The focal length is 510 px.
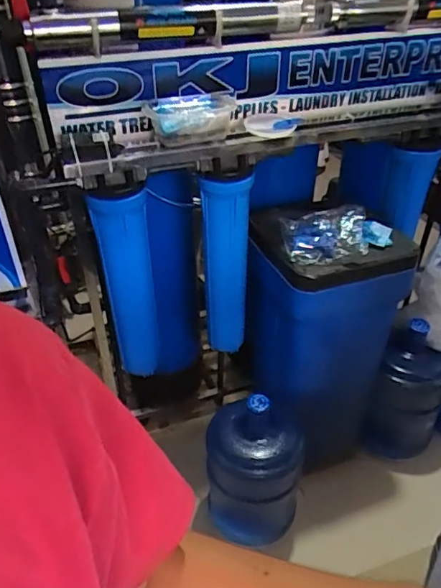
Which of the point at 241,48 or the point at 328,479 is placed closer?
the point at 241,48

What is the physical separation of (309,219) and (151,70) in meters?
0.472

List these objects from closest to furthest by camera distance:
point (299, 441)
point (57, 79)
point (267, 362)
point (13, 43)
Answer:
point (57, 79), point (299, 441), point (267, 362), point (13, 43)

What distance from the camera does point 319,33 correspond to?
1.138 meters

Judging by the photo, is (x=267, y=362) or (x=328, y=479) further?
(x=328, y=479)

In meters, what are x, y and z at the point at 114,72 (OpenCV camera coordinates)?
(-0.204, -0.423, 0.996)

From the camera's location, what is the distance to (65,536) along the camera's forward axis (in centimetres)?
21.8

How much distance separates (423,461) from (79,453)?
5.139ft

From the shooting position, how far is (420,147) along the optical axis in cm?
115.9

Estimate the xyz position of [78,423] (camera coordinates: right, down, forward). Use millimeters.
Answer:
(-64, 59, 229)

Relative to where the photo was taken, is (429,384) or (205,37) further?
(429,384)

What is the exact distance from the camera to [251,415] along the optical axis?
1267 millimetres

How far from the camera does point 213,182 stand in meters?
1.057

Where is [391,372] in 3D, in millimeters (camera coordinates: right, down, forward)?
(487, 226, 1439)

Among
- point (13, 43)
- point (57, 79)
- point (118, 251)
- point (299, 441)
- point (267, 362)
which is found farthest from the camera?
point (13, 43)

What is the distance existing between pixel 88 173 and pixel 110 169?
45mm

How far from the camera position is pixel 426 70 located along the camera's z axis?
1.226 m

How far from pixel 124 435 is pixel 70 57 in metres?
0.868

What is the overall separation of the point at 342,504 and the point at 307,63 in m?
1.217

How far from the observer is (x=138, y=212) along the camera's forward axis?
1.061m

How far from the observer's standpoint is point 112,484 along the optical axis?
9.92 inches

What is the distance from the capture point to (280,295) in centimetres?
116.4

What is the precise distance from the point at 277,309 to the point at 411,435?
2.198 ft
